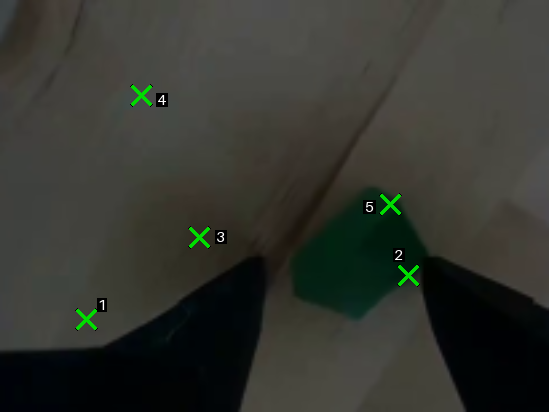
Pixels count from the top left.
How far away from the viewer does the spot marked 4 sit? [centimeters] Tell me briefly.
Looks like 10.3 cm.
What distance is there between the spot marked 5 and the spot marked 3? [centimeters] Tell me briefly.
approx 5.5 cm
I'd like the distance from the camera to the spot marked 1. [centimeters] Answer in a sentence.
Its depth is about 11.4 cm.
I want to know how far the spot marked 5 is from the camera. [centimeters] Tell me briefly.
10.3 cm or so.
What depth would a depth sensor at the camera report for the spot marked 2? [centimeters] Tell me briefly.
Estimated at 10.7 cm.
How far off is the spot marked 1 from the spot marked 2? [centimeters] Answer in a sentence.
It comes to 9.6 cm.
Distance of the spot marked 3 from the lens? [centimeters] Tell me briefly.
Depth: 10.9 cm.
